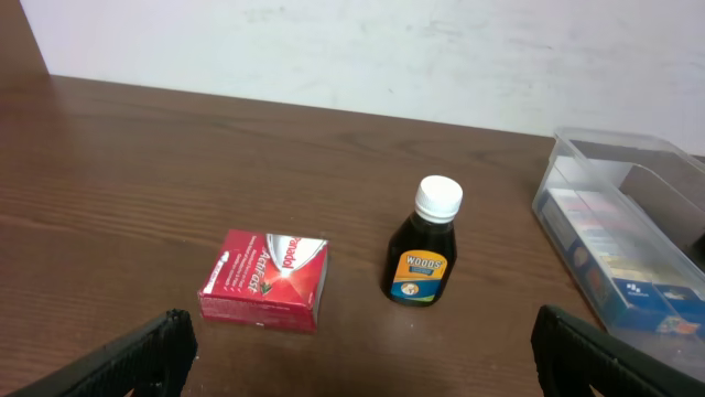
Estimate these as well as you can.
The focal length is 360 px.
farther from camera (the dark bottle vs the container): the container
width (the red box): 3.3 inches
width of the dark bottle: 1.9 inches
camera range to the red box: 10.5 inches
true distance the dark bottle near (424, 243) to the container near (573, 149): 8.0 inches
